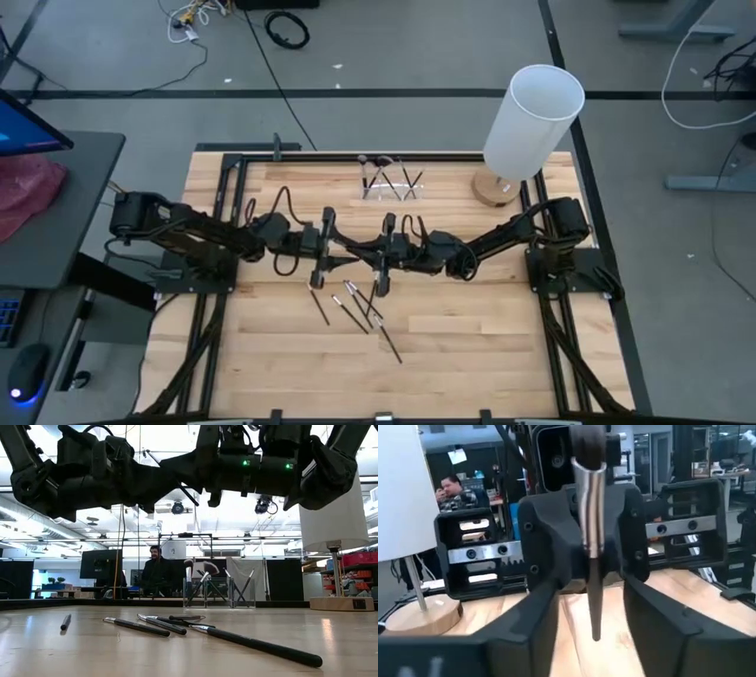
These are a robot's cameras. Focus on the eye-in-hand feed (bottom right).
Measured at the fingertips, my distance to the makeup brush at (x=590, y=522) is 4 cm.
